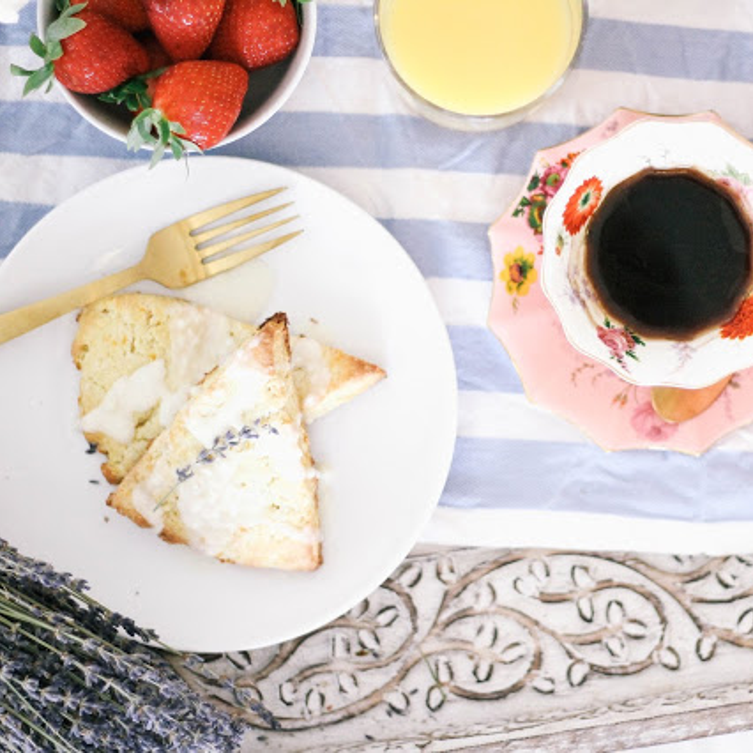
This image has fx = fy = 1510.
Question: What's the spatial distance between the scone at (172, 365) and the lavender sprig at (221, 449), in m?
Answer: Roughly 0.042 metres.

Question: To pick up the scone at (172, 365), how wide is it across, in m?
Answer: About 0.074 metres.

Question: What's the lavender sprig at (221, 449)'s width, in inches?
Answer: 0.3 inches, roughly.

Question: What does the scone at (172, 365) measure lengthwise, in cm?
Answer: It's about 12.1 centimetres long.

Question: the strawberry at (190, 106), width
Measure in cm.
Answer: 3.3 centimetres wide.

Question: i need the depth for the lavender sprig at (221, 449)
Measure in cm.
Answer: The camera is 60.3 centimetres from the lavender sprig at (221, 449).

